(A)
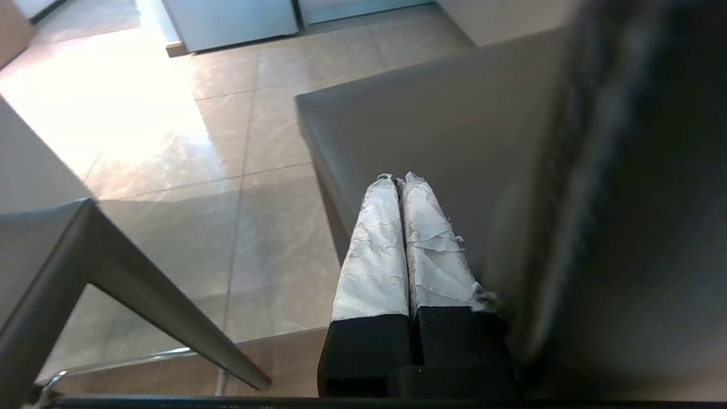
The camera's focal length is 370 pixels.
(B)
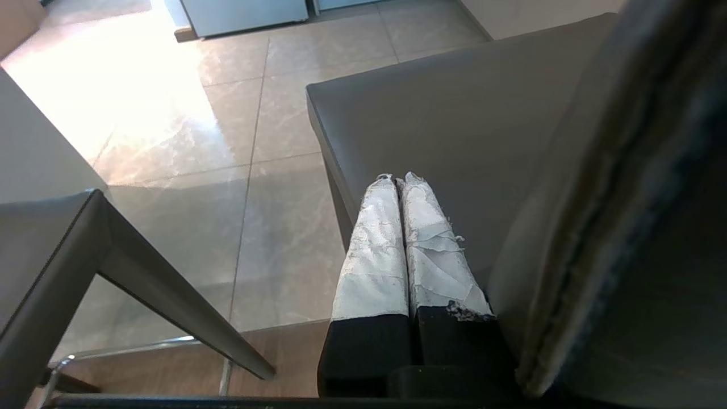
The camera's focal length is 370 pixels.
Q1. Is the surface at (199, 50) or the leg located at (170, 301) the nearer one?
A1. the leg located at (170, 301)

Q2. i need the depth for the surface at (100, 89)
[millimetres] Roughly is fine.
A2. around 1862 millimetres

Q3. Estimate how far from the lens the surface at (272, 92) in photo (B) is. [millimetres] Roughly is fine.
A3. around 1638 millimetres

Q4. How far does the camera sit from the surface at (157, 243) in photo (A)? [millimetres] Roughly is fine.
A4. around 1131 millimetres

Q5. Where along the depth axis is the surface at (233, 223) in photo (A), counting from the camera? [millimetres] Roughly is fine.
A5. around 1157 millimetres

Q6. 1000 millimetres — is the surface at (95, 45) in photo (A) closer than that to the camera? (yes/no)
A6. no

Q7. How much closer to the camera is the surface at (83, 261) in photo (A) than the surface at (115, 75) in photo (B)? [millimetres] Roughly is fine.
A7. 1614 millimetres

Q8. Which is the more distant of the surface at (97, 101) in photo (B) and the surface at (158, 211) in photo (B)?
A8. the surface at (97, 101) in photo (B)

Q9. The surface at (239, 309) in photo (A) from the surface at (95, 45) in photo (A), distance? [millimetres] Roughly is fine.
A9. around 2505 millimetres

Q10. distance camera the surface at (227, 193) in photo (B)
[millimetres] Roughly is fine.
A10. around 1222 millimetres

